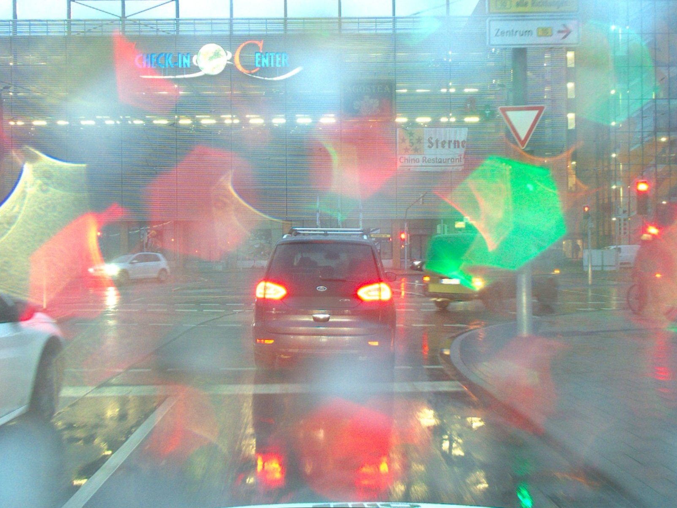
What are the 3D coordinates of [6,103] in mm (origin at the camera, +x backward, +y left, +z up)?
(-11441, 5598, 2407)

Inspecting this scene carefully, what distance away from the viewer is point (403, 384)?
26.0 feet

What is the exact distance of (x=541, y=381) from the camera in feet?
26.3

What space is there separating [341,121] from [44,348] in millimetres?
62440

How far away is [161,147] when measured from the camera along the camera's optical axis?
66737 millimetres

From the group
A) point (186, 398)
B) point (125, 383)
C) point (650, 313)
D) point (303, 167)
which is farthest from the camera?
point (303, 167)

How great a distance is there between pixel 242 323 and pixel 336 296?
3.75ft

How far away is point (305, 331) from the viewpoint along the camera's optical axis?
795 cm

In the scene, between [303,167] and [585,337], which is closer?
[585,337]

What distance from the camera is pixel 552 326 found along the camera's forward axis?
13.8m

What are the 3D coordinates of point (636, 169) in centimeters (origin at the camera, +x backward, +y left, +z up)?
(-1200, -520, 141)

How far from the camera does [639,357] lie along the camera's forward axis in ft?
30.0

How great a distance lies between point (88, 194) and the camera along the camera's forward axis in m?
66.5

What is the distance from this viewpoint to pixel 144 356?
968 centimetres

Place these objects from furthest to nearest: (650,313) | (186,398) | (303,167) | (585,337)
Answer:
(303,167), (650,313), (585,337), (186,398)

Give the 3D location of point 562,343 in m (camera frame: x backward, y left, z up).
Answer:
(-11.39, -3.72, -1.41)

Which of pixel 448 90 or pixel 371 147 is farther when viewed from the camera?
pixel 371 147

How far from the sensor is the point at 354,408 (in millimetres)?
7850

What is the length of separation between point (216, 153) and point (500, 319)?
188 feet

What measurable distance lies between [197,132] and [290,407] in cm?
6173

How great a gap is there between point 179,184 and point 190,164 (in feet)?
7.06

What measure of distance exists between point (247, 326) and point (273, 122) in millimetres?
60303
